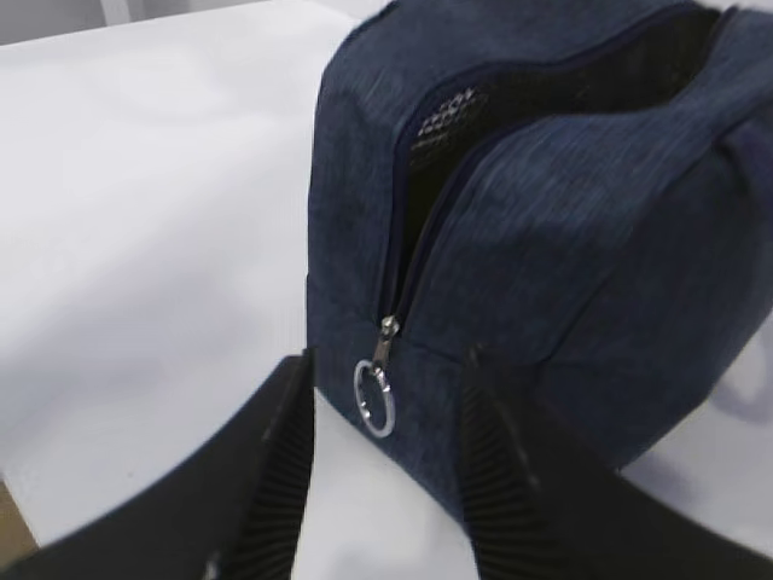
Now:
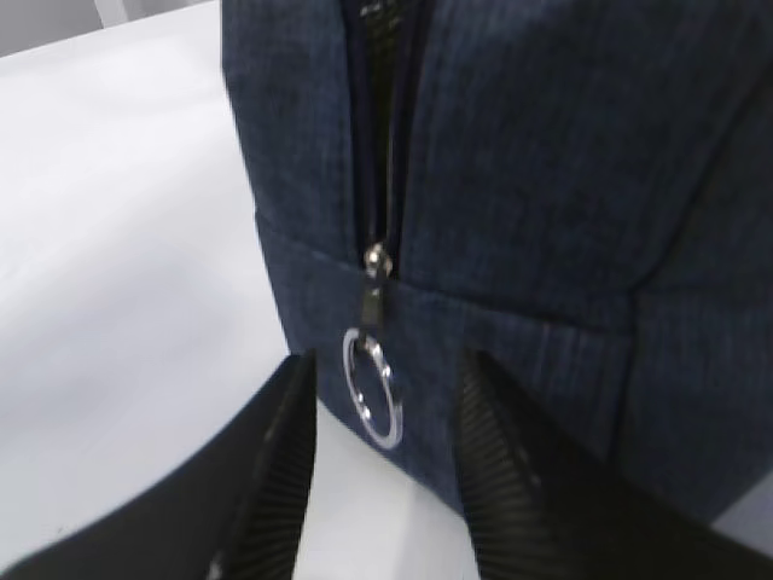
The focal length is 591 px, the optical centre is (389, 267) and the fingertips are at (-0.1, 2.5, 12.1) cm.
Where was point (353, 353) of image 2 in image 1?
[362, 375]
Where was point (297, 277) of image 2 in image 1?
[331, 325]
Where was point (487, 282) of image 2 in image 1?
[456, 349]
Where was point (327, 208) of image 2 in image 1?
[363, 289]
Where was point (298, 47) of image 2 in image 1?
[358, 201]
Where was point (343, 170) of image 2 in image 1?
[377, 271]
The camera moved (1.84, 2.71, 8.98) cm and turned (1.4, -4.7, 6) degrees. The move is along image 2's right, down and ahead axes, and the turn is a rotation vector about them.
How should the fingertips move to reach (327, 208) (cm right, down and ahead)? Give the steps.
In image 1: (363, 289)
Lens distortion: small
Corrected for the turn = (363, 289) rotated by (-1.4, 4.7, -6) degrees = (415, 304)
Disparity in y = 304 − 208 = 96 px
Pixels from centre = 304 − 267 = 37 px
Depth = (focal length × move down − pixels from centre × move ahead) ÷ disparity = (591 × 2.71 − 37 × 8.98) ÷ 96 = (1601.61 − 332.26) ÷ 96 = 1269.35 ÷ 96 = 13.2 cm
Right of the camera = (x − centre x) × depth ÷ focal length = (327 − 389) × 13.2 ÷ 591 = -1.4 cm
Down from the camera = (y − centre y) × depth ÷ focal length = (208 − 267) × 13.2 ÷ 591 = -1.3 cm
Offset = (right, down, depth) − fingertips = (-1.4, -1.3, 13.2) − (-0.1, 2.5, 12.1) = (-1.3, -3.8, 1.1) cm
Between the fingers? no
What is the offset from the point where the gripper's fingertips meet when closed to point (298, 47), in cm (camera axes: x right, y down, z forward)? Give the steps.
In image 1: (358, 201)
Lens distortion: small
Corrected for the turn = (358, 201) rotated by (-1.4, 4.7, -6) degrees = (400, 217)
Disparity in y = 217 − 47 = 170 px
Pixels from centre = 217 − 267 = -50 px
Depth = (focal length × move down − pixels from centre × move ahead) ÷ disparity = (591 × 2.71 − (-50) × 8.98) ÷ 170 = (1601.61 − (-449)) ÷ 170 = 2050.61 ÷ 170 = 12.1 cm
Right of the camera = (x − centre x) × depth ÷ focal length = (298 − 389) × 12.1 ÷ 591 = -1.9 cm
Down from the camera = (y − centre y) × depth ÷ focal length = (47 − 267) × 12.1 ÷ 591 = -4.5 cm
Offset = (right, down, depth) − fingertips = (-1.9, -4.5, 12.1) − (-0.1, 2.5, 12.1) = (-1.8, -7.0, 0.0) cm
Between the fingers? no
